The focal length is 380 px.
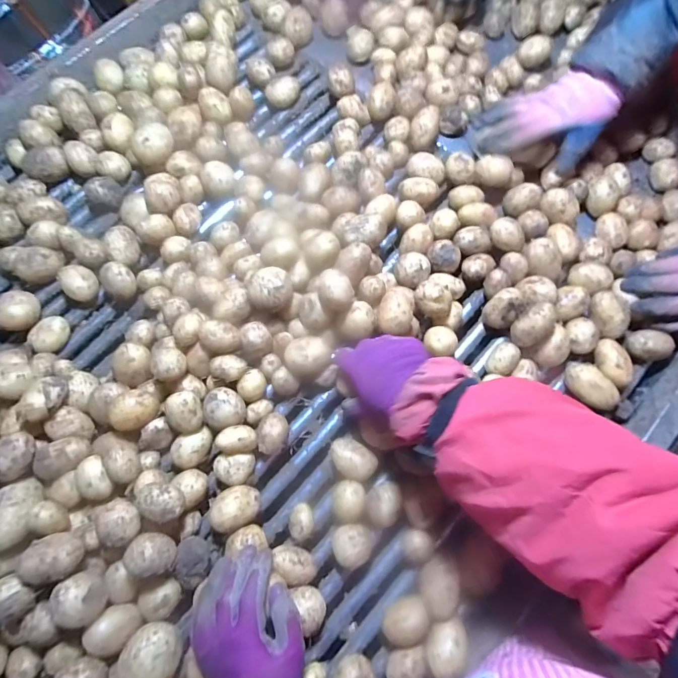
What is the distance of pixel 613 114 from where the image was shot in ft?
1.61

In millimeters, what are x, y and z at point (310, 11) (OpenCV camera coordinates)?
(-51, -576, 673)

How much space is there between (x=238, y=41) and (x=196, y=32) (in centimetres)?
7.2

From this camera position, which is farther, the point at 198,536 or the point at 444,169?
the point at 444,169

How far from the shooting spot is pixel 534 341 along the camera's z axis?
0.46m

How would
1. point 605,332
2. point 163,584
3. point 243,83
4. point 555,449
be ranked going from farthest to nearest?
point 243,83
point 605,332
point 163,584
point 555,449

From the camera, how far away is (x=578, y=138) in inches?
19.88

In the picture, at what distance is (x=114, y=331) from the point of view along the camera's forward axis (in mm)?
545

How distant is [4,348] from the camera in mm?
547

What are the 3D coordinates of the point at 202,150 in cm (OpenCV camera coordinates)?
(-20.2, -27.8, 56.5)

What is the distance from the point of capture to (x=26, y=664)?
406 mm

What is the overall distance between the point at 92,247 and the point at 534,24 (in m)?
0.81

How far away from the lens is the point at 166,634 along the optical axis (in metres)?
0.41

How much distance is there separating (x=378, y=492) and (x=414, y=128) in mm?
523

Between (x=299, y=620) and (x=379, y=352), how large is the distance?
0.29 meters

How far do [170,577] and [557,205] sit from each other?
686 mm

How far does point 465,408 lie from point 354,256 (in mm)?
241

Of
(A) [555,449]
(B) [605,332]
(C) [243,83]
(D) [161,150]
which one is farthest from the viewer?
(C) [243,83]

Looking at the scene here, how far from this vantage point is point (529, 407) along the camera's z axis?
0.29m

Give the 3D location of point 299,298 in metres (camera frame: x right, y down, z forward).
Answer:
(-0.052, -0.053, 0.501)

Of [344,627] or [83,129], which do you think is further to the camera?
[83,129]

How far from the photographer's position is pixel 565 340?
1.584ft

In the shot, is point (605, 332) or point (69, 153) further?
point (69, 153)
